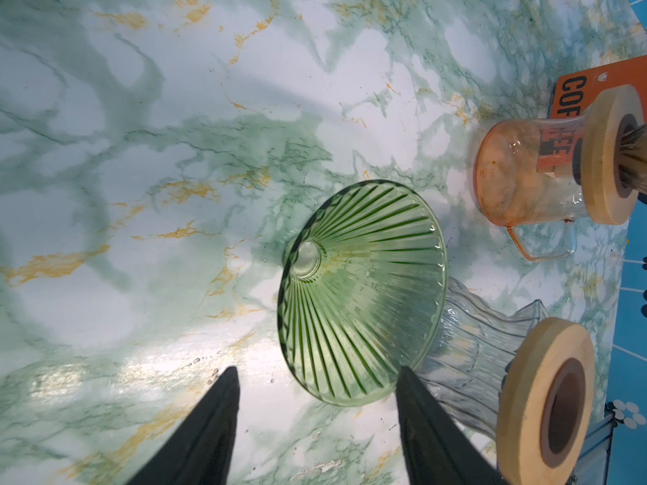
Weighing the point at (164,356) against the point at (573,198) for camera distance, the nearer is the point at (164,356).
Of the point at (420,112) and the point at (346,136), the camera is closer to the point at (346,136).
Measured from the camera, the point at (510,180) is 249 mm away.
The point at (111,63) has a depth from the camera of 126 mm.
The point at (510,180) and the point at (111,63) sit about 302 mm from each other.
